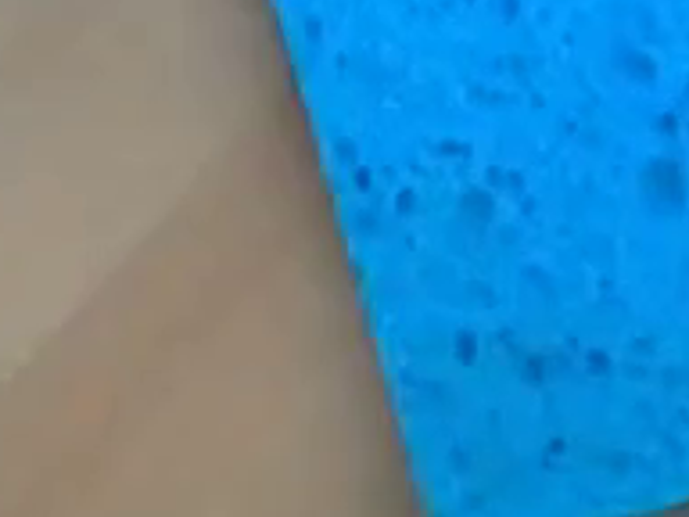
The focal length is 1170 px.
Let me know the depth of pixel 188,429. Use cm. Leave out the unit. 14.2
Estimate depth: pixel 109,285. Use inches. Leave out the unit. 5.8
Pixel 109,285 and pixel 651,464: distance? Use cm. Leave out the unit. 6.7
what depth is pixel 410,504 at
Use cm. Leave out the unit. 13.9
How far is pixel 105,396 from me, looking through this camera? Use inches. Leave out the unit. 5.7
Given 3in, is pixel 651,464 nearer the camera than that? Nope
